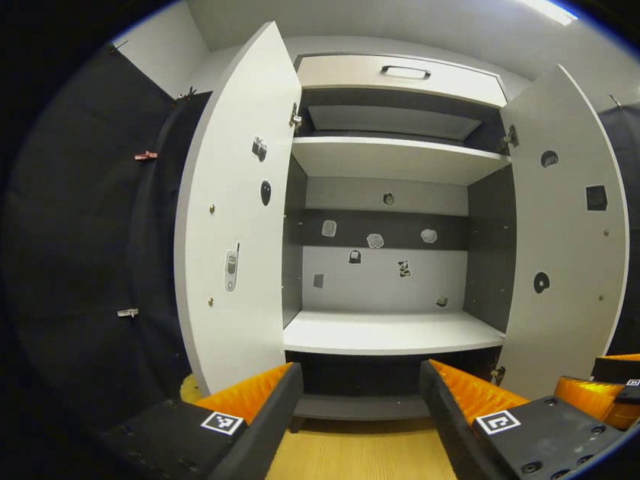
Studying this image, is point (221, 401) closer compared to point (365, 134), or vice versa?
point (221, 401)

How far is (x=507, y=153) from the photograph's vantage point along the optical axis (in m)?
0.392

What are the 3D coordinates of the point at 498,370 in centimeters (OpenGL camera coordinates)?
(38.5, -33.4, -35.9)

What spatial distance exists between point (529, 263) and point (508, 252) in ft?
0.308

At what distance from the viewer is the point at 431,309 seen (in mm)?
661

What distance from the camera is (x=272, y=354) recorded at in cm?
37.2

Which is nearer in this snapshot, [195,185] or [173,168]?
[195,185]

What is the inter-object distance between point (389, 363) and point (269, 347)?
19.13 inches

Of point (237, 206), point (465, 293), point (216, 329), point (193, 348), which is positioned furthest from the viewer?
point (465, 293)

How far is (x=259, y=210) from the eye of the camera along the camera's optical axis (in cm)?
33.6

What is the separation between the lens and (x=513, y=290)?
37.4 cm

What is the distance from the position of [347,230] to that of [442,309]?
0.406 meters

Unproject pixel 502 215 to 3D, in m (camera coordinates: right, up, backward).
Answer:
(0.415, 0.071, -0.443)

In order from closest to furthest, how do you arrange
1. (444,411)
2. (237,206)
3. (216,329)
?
(444,411)
(216,329)
(237,206)

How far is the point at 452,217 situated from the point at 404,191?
17.5cm

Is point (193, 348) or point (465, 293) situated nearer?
point (193, 348)

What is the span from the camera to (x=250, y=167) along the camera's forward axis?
29.8 centimetres

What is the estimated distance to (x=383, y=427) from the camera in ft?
1.513

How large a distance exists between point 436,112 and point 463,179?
23.3cm

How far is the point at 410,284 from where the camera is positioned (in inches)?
26.51

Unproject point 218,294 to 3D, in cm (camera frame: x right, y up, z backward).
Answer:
(-10.7, -6.1, -23.0)

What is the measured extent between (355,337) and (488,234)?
0.445 metres

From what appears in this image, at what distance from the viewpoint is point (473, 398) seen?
73 millimetres
